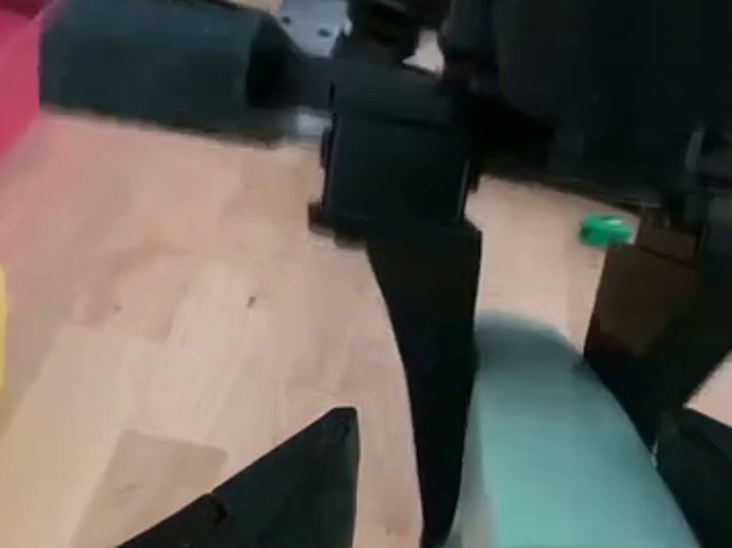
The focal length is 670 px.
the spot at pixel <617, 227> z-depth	49.0 centimetres
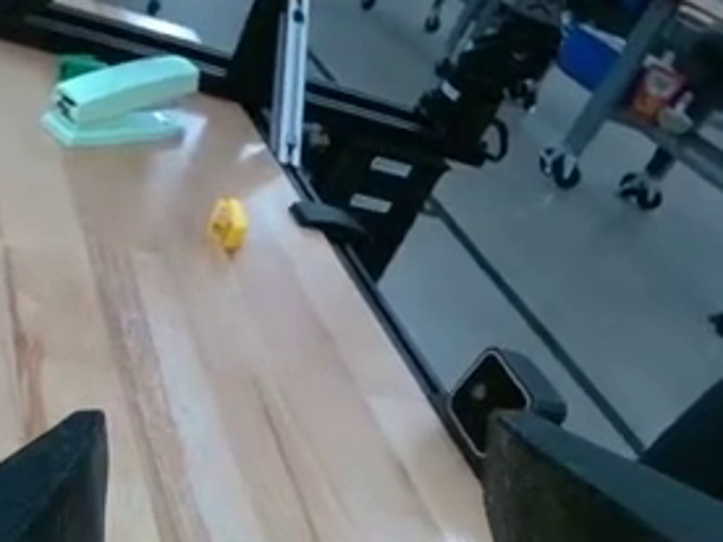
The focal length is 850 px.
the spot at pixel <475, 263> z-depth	295.8 centimetres
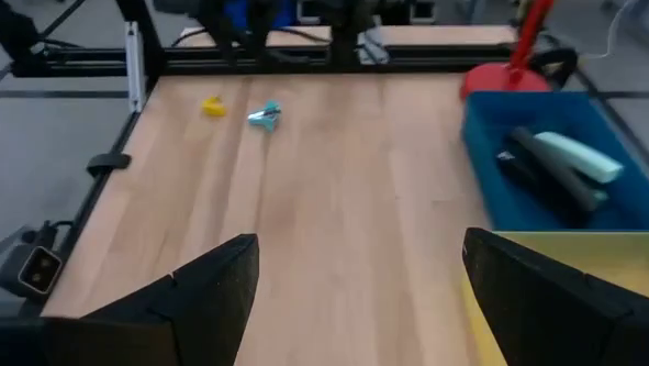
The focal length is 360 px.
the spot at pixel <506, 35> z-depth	77.1 centimetres
